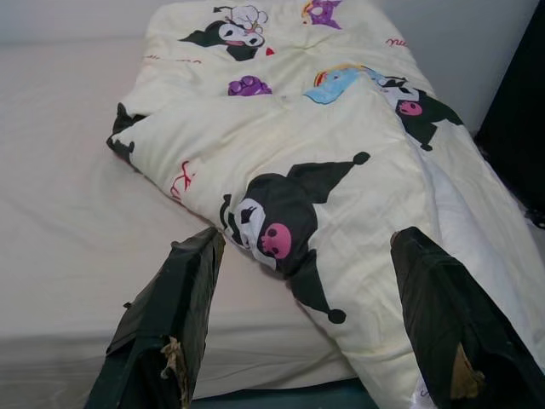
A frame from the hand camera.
**Question:** If you measured straight from the point at x=300, y=158 to the point at x=89, y=65 with a ruler, what would you get, in millimetres?
**Answer:** 711

**Question:** Which of the point at x=490, y=315 and the point at x=428, y=89 is the camera farther from?
**Answer:** point at x=428, y=89

**Question:** If I'm looking through this camera, how far away is the point at x=394, y=121, in millimetres?
**Answer:** 415

**Question:** Tell me the distance from the camera to the point at x=363, y=182. Answer in millimetres.
**Answer:** 358

**Question:** What's the depth of the point at x=289, y=196 in this frame, in millimetres?
**Answer:** 374

**Question:** Need depth of the point at x=300, y=158 from the camera. Answer in millimetres.
**Answer:** 408

**Question:** Tell me the distance between the point at x=394, y=121 and the point at x=363, y=182. Answer in millimetres.
**Answer:** 109

**Question:** What's the range from the camera to the point at x=89, y=65, in millimetres?
**Answer:** 841

